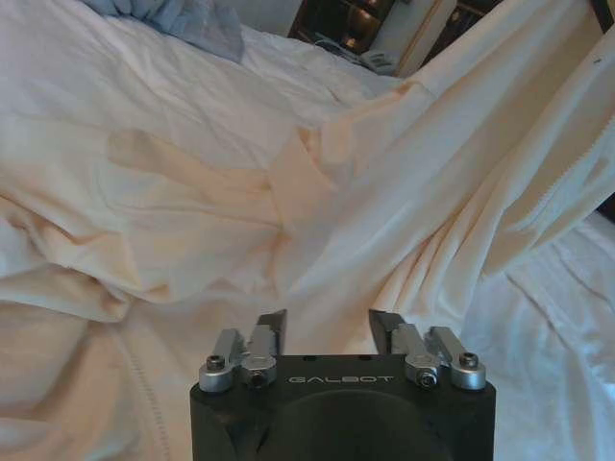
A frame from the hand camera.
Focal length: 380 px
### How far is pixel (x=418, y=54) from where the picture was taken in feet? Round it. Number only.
7

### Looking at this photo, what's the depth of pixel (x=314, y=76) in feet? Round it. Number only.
4

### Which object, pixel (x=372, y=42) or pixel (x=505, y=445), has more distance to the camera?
pixel (x=372, y=42)

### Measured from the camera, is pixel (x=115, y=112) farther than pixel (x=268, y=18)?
No.

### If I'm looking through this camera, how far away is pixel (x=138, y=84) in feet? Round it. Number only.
2

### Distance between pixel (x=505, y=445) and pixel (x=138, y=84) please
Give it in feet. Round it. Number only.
2

